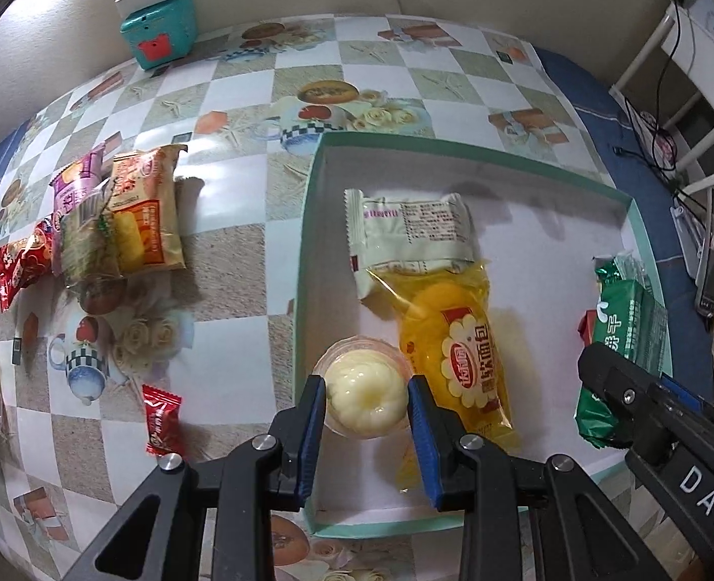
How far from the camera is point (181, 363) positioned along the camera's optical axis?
0.521ft

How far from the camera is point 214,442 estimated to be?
0.483 ft

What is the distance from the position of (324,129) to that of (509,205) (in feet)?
0.494

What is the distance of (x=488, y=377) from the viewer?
12.6 centimetres

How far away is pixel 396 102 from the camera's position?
23.1 cm

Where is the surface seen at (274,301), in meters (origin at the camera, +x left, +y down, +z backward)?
(0.047, 0.006, -0.174)

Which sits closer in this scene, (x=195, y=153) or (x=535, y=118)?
(x=195, y=153)

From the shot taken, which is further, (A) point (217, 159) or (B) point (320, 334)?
(A) point (217, 159)

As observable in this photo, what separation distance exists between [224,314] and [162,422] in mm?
73

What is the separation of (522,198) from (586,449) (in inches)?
7.72

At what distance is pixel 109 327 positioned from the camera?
160 millimetres

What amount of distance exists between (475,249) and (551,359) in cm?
9.0

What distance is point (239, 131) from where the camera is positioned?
0.692ft

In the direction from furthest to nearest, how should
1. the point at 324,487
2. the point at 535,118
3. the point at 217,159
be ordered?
the point at 535,118 → the point at 217,159 → the point at 324,487

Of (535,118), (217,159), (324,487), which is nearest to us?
(324,487)

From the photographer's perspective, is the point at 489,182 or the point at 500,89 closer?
the point at 489,182

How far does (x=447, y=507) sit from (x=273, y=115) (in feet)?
0.876

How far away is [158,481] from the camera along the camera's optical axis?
0.054 meters

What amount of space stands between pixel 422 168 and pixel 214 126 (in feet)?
0.562

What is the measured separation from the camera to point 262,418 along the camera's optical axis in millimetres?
154

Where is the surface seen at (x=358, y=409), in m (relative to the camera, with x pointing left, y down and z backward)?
(0.000, 0.043, -0.106)

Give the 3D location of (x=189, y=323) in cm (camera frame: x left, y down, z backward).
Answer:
(10.0, 1.9, -16.6)

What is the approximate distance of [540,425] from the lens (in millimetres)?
160
